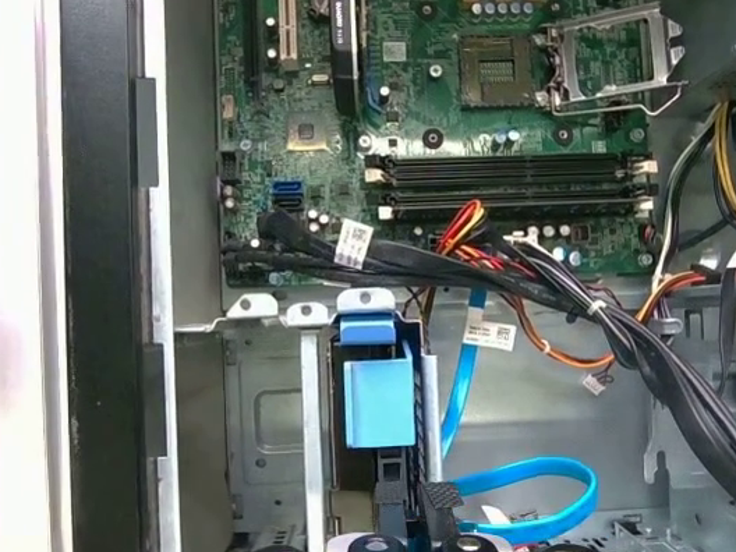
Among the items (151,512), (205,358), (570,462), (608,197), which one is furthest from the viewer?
(608,197)

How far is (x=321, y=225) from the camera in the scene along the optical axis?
12.24 inches

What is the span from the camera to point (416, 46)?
0.322 m

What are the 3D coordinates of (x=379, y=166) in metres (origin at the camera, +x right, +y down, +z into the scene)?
(0.006, -0.059, 0.300)

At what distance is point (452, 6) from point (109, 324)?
0.886 feet

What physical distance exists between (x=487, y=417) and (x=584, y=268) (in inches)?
4.07

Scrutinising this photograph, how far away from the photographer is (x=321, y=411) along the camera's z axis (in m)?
0.172

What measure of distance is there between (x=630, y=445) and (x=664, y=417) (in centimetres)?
6.5

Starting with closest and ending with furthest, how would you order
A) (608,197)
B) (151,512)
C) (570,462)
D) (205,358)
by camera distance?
(151,512)
(570,462)
(205,358)
(608,197)

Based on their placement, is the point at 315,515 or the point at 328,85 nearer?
the point at 315,515

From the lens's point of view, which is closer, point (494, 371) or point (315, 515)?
point (315, 515)

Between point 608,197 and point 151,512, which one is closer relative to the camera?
point 151,512

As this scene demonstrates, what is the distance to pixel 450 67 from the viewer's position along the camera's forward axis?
32.1 cm

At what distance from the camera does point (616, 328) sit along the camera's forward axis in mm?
241

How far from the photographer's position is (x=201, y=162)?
27.5 cm

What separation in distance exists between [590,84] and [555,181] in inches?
2.50

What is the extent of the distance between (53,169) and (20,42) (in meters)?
0.080

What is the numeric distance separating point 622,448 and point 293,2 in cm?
31.8

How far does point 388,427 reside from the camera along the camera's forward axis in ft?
0.548

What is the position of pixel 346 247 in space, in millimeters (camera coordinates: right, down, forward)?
(-9, -12, 240)

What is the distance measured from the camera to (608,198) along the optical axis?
30.7 cm

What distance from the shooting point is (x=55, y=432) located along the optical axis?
12.74 inches

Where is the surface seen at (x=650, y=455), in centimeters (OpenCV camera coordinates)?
(13.8, 8.8, 26.4)
